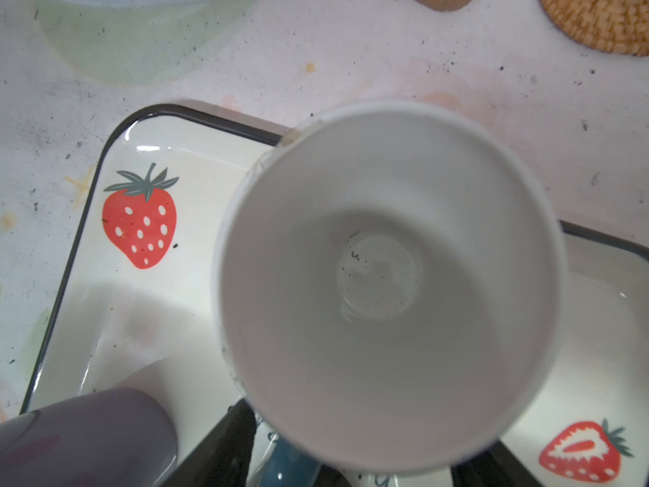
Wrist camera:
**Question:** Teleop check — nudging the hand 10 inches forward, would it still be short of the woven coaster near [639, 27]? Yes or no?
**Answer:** No.

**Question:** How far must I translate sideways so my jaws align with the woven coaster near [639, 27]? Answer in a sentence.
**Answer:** To be in line with the woven coaster near [639, 27], the fingertips should slide 6.6 inches right.

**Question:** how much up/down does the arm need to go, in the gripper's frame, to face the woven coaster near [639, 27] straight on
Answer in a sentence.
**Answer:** In the gripper's frame, the woven coaster near [639, 27] sits relative to its pointing line, up or down, at 5.0 inches up.

